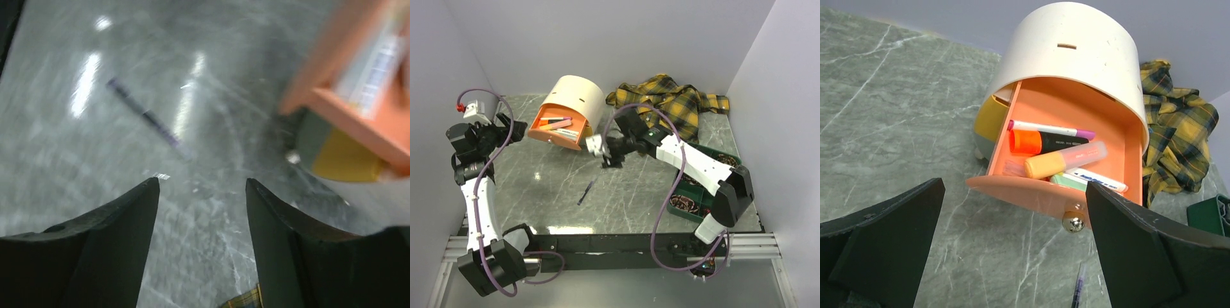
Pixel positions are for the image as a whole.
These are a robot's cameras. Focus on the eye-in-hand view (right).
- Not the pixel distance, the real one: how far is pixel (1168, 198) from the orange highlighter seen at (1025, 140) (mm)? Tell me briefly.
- Close to 543 mm.
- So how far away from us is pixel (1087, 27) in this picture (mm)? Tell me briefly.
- About 319 mm from the camera.
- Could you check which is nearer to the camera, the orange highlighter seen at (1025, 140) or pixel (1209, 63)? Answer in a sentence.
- The orange highlighter seen at (1025, 140) is closer to the camera.
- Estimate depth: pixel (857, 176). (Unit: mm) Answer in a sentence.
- Pixel (857, 176) sits about 357 mm away.
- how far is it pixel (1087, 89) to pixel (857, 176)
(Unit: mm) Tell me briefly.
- About 342 mm apart.
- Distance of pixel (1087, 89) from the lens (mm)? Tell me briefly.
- Roughly 323 mm from the viewpoint.
